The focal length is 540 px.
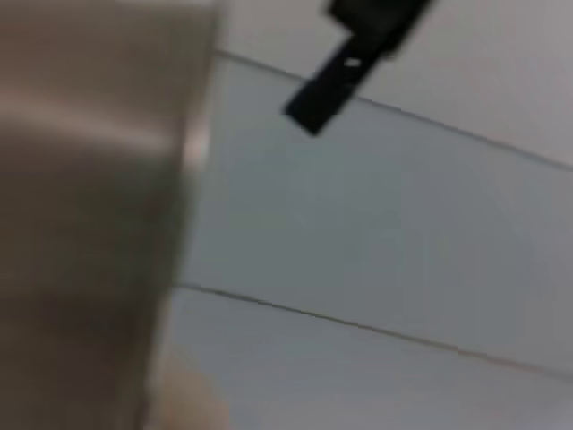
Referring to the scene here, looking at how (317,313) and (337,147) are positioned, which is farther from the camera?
(337,147)

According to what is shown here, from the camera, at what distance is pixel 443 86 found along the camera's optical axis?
2.498ft

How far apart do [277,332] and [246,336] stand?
32mm

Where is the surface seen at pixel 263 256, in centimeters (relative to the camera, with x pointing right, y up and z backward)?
(-3.1, -4.3, -58.0)

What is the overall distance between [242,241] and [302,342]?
12.7cm

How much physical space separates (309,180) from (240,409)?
0.290 metres

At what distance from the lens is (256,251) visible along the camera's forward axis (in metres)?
0.582

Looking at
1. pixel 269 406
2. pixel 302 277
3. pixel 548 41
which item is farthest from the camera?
pixel 548 41

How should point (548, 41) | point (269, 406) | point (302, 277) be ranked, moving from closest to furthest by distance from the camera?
point (269, 406) → point (302, 277) → point (548, 41)

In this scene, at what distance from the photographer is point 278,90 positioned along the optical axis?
75.0 centimetres

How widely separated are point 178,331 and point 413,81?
18.79 inches

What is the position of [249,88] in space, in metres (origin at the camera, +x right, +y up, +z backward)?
(-0.059, 0.173, -0.735)

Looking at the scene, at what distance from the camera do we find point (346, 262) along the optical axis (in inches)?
23.86

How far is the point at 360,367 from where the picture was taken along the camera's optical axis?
53.6 cm

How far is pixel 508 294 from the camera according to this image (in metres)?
0.644

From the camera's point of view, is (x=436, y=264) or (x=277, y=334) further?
(x=436, y=264)

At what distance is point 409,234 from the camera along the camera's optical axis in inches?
25.85

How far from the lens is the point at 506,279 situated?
2.153ft

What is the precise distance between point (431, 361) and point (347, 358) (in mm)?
92

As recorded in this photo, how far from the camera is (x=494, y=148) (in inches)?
31.25

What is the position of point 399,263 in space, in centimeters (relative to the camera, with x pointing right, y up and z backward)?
(12.3, -5.5, -62.5)

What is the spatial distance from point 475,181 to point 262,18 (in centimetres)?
36.1
